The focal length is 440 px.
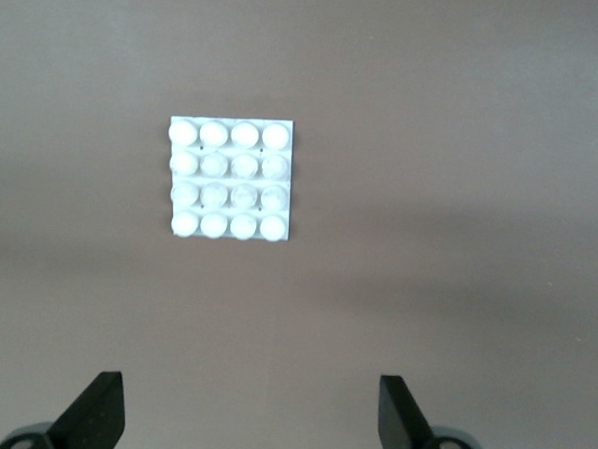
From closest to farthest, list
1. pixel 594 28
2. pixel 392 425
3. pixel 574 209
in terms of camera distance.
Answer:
pixel 392 425, pixel 594 28, pixel 574 209

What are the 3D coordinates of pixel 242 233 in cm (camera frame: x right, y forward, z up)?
(-6.2, 47.2, -1.0)

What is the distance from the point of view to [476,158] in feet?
1.518

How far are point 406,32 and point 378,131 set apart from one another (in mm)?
99

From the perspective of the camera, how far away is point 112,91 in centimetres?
45.0

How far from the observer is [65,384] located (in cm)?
53.5

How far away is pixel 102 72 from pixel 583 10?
48.4cm

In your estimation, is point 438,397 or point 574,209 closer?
point 574,209

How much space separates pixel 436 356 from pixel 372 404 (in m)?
0.099

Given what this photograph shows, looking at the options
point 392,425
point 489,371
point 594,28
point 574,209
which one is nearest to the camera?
point 392,425

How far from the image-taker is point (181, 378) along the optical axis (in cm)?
53.1

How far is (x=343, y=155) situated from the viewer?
1.524 ft

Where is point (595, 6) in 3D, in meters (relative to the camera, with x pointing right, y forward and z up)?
(0.285, 0.427, 0.211)

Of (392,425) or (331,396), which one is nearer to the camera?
(392,425)

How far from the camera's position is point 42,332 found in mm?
519

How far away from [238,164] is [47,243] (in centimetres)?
24.7

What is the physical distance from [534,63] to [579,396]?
1.280 ft

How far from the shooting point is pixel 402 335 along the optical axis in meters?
0.512

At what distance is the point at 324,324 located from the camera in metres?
0.511

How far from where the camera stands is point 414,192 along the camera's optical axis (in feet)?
1.550

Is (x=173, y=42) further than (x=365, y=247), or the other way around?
(x=365, y=247)

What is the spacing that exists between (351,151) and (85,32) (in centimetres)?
30.0

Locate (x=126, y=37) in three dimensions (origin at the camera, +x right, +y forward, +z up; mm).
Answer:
(-177, 438, 192)
